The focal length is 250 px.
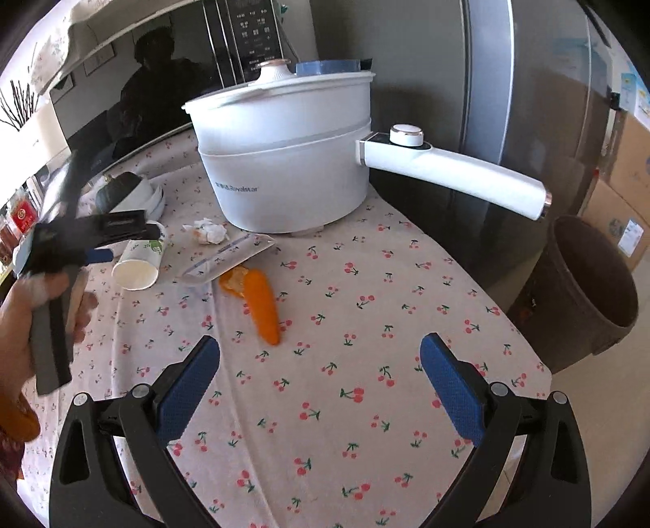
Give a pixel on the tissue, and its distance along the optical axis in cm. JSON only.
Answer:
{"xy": [207, 232], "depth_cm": 29.1}

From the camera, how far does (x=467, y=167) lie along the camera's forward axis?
191mm

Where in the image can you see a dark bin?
[561, 309]

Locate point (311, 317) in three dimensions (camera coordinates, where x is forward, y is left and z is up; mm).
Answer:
(216, 7, -43)

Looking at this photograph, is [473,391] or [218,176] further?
[218,176]

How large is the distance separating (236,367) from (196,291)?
0.353ft

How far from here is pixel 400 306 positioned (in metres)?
0.213

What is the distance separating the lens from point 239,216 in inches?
11.00

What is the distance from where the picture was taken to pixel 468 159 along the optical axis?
197mm

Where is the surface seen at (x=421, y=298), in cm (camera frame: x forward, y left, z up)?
(21.5, -9.3, -2.7)

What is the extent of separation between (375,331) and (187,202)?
38.0 centimetres

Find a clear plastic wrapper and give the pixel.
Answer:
[228, 260]

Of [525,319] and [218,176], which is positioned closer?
[218,176]

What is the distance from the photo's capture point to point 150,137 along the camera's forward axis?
337 mm

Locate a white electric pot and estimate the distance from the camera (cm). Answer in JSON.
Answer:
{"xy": [284, 171], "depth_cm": 22.7}

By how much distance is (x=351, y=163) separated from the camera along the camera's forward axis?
248 millimetres

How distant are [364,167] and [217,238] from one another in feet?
0.647

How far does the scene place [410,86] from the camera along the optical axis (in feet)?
1.006

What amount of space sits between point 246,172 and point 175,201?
0.857 ft

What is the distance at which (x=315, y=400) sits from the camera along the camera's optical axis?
0.541ft

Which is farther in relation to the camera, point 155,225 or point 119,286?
point 119,286
